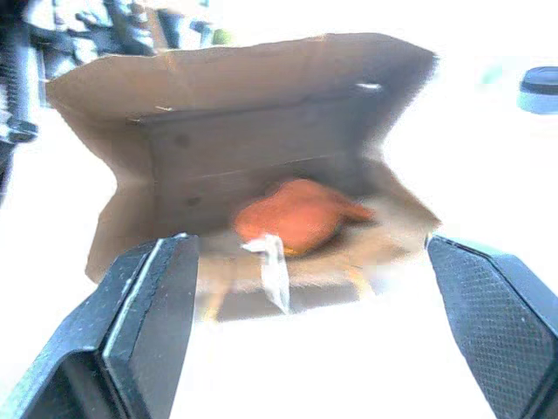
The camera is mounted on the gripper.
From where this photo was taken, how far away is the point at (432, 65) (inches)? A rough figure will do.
The distance from the camera to the point at (432, 65) is 8 in.
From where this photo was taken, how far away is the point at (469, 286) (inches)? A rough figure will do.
The distance from the camera to the point at (469, 286) is 3 in.
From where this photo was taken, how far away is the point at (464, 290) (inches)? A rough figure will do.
The distance from the camera to the point at (464, 290) is 3 in.
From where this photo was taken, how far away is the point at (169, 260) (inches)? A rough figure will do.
The distance from the camera to the point at (169, 260) is 3 in.
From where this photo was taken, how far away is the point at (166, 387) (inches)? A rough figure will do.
The distance from the camera to the point at (166, 387) is 3 in.
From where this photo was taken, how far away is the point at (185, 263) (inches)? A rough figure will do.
The distance from the camera to the point at (185, 263) is 3 in.
